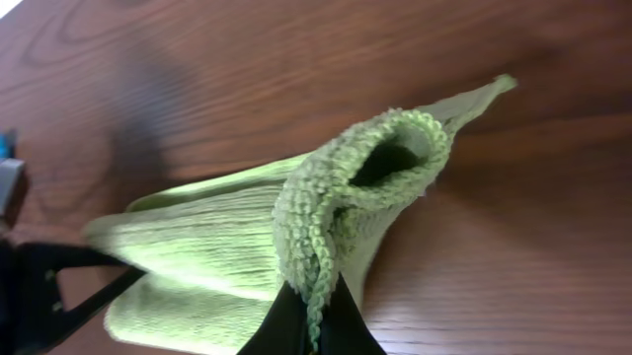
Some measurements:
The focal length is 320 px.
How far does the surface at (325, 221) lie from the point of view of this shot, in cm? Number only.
8.7
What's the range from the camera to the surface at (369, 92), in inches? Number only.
7.5
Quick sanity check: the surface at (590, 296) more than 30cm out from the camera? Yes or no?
No
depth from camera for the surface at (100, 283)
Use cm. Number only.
28.8
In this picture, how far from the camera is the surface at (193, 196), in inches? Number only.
9.4
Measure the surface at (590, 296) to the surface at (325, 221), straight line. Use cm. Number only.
12.9
